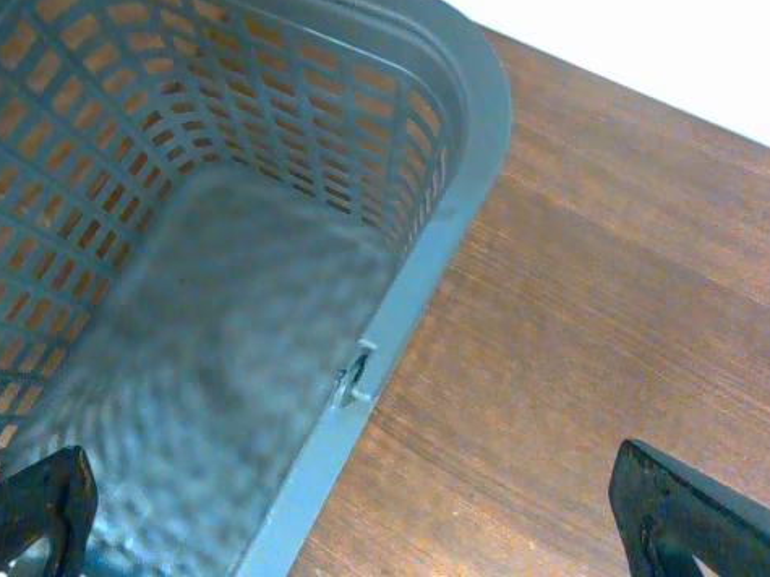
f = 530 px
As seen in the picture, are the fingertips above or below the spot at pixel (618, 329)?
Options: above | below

below

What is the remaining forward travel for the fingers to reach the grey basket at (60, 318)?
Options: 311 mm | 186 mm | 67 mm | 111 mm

311 mm

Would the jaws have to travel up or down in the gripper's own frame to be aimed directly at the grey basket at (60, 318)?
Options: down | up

down

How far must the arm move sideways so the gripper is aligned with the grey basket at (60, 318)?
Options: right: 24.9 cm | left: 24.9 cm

left: 24.9 cm

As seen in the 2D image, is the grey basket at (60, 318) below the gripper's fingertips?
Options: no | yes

no

